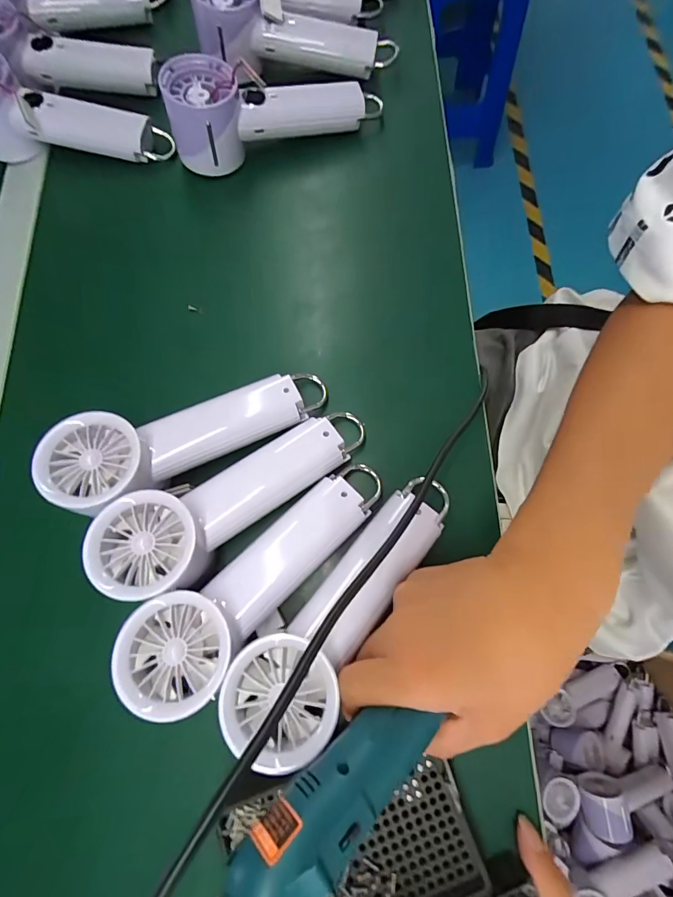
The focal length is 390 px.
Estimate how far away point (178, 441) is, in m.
0.263
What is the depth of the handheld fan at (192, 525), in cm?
26.6
